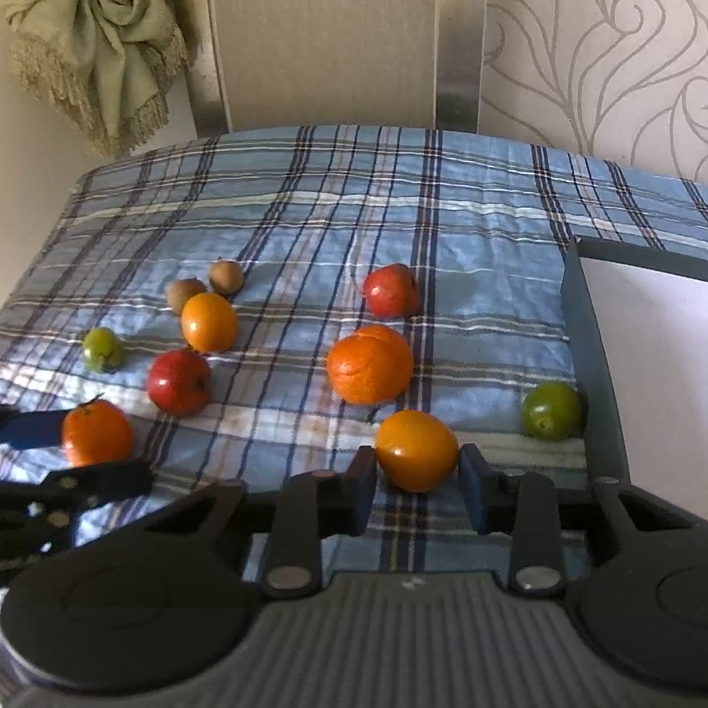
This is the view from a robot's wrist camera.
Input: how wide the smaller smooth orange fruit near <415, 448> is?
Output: about 2.9 centimeters
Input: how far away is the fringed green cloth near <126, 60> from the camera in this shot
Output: about 33.0 centimeters
